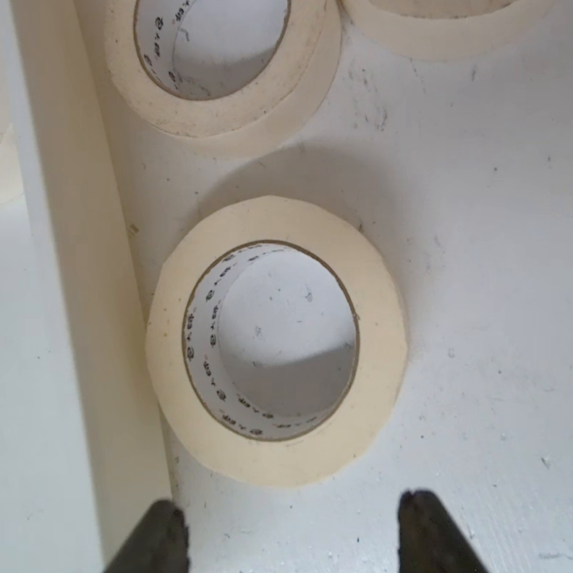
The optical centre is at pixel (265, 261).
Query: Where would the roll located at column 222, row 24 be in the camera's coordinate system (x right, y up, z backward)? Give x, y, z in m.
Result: [-0.031, 0.118, -0.268]
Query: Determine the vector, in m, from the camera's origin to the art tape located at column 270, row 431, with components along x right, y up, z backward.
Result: [-0.004, -0.074, -0.218]
